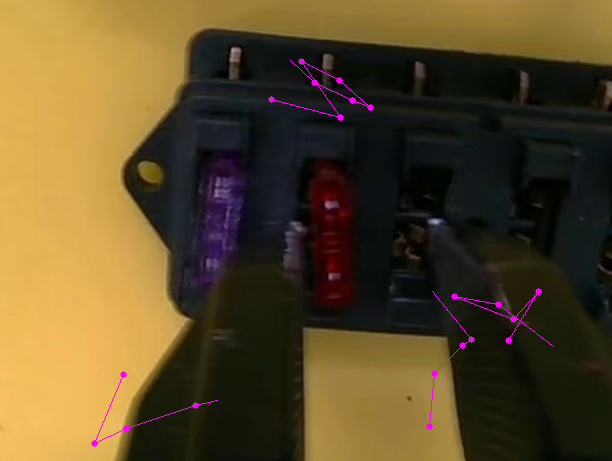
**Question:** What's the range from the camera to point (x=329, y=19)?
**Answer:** about 11.5 cm

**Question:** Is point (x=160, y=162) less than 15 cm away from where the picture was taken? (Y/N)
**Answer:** Y

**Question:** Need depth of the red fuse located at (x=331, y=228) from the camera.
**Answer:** about 10.0 cm

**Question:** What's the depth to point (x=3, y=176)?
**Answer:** about 11.5 cm

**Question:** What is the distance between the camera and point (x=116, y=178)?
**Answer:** about 11.6 cm

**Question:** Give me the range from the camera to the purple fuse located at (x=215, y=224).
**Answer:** about 10.0 cm

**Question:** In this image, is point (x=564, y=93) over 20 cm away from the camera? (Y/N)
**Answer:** N

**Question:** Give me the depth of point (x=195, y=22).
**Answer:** about 11.4 cm

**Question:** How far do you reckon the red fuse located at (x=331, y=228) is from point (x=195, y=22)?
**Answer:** about 4.3 cm

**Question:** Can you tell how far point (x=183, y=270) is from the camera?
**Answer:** about 10.4 cm

